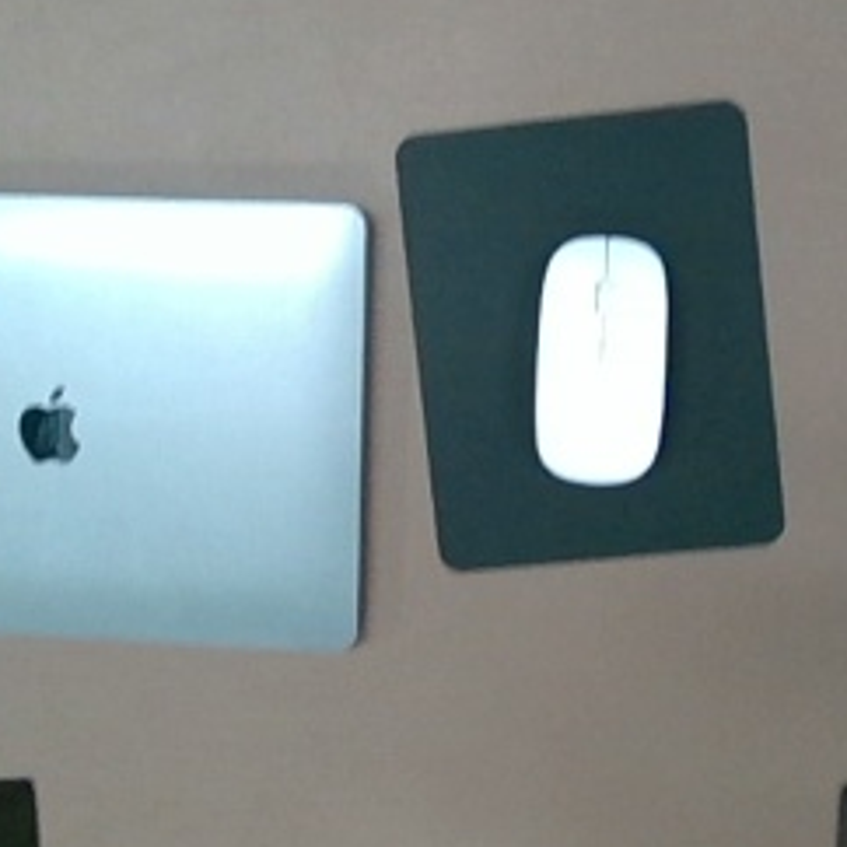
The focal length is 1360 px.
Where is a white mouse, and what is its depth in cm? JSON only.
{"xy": [600, 344], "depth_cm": 61.6}
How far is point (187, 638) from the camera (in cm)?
65.3
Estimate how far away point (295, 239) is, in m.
0.635
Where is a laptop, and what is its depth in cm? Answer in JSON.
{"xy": [47, 414], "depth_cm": 64.9}
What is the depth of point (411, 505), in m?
0.647
